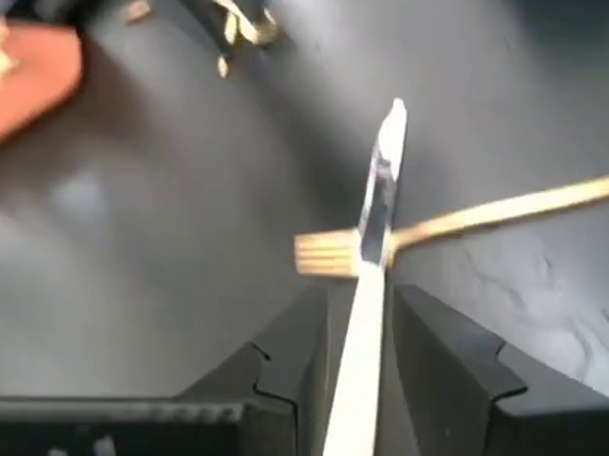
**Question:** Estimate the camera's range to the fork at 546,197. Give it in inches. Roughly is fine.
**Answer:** The camera is 9 inches from the fork at 546,197.

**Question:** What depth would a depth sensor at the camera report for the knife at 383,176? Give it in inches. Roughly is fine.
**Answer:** Roughly 11 inches.

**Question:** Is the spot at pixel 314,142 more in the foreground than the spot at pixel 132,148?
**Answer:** yep

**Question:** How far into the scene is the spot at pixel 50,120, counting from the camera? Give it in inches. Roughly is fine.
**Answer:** The camera is 18 inches from the spot at pixel 50,120.

